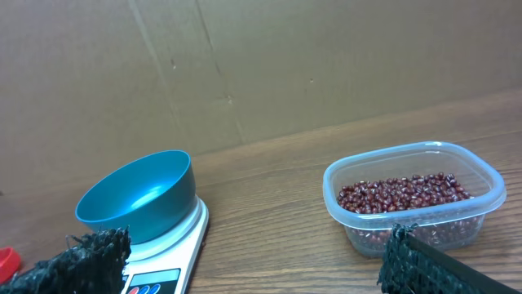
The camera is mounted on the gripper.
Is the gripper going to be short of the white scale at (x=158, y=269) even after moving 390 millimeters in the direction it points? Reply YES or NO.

NO

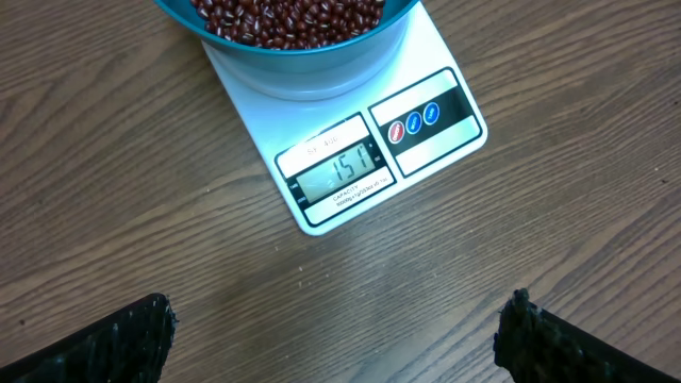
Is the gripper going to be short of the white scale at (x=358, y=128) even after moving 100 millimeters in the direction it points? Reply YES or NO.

YES

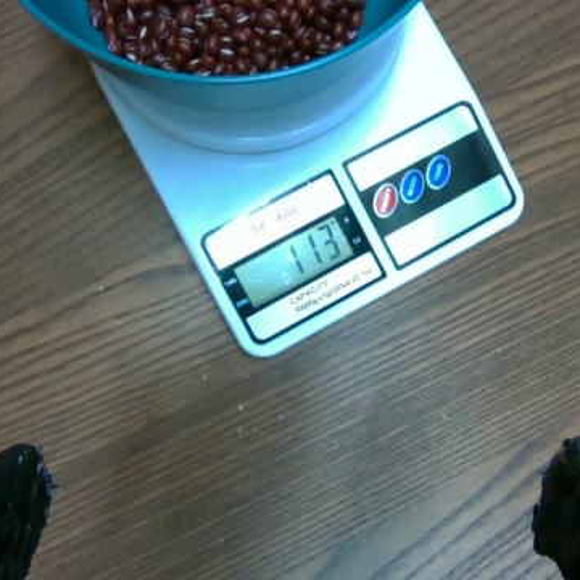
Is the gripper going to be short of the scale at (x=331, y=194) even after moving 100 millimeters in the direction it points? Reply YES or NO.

YES

